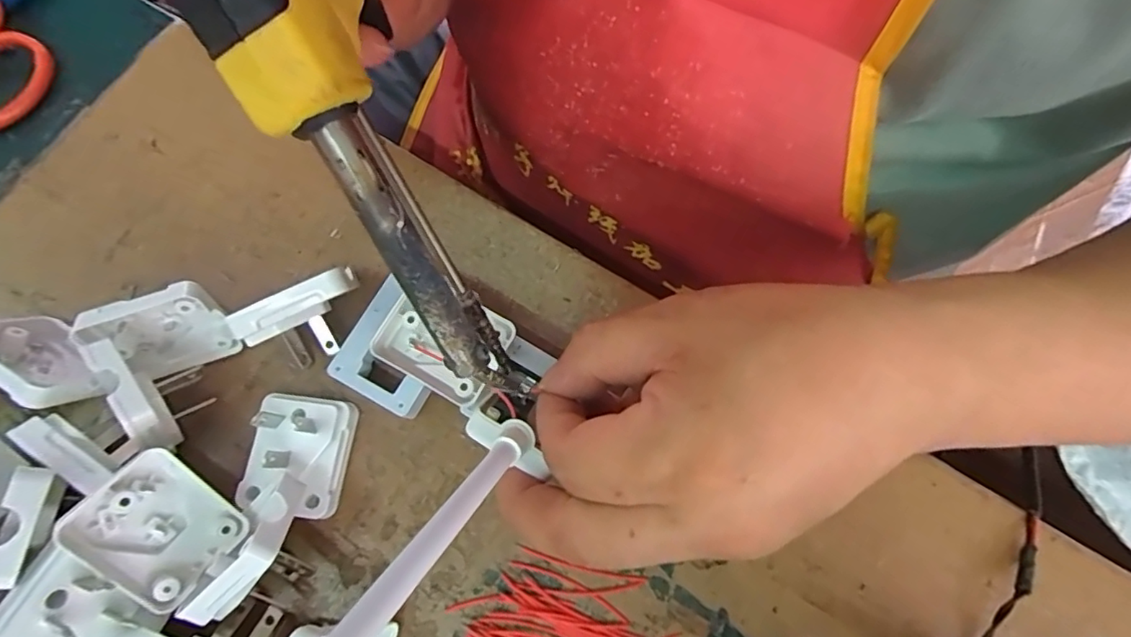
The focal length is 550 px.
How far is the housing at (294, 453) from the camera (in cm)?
22.9
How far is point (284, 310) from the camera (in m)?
0.220
